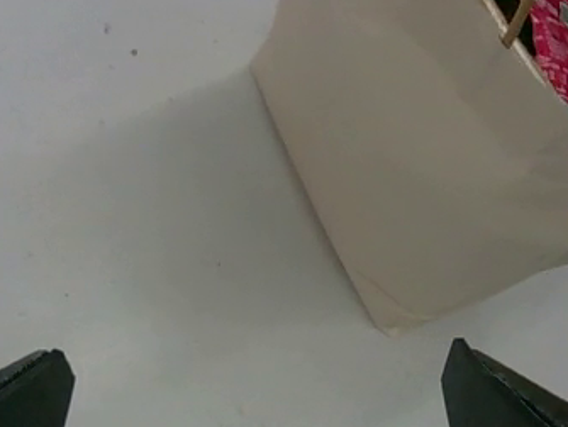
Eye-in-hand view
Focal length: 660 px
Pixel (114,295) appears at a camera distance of 44.5 cm.
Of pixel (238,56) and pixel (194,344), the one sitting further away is pixel (238,56).
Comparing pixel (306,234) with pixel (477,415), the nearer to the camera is pixel (477,415).
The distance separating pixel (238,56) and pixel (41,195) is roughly 20.6 cm.
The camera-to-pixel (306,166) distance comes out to 50.4 cm.
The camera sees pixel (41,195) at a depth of 45.3 cm.
